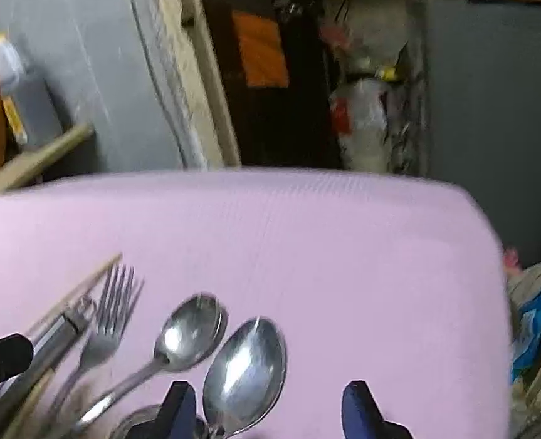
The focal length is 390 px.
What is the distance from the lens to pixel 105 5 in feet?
1.71

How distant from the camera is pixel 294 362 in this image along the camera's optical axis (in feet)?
0.54

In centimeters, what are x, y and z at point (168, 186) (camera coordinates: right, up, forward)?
(-8.3, 2.8, 30.9)

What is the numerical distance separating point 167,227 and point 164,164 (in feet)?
1.47

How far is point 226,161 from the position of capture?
0.66 metres

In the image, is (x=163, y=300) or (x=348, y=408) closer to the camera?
(x=348, y=408)

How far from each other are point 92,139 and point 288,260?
62.4 cm

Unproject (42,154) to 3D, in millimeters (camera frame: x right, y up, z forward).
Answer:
(-394, 131, 588)

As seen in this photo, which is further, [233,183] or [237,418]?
[233,183]

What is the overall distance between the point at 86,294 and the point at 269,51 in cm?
119.1

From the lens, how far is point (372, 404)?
0.09 metres

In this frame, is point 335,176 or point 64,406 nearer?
point 64,406

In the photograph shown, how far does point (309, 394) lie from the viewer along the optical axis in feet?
0.48

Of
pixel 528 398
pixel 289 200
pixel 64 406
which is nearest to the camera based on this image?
pixel 64 406

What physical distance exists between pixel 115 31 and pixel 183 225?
1.546ft

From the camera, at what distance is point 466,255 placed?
0.19 m

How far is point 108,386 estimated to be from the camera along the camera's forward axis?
0.17 meters

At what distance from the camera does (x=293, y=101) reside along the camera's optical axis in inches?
51.69

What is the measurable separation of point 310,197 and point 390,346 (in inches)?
4.92

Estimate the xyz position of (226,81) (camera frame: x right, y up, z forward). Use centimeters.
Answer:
(-7.3, 24.2, 63.3)

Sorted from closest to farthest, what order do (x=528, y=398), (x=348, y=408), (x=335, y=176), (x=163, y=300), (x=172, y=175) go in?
(x=348, y=408), (x=163, y=300), (x=335, y=176), (x=172, y=175), (x=528, y=398)

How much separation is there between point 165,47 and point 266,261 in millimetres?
472

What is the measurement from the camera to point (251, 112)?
72.3cm
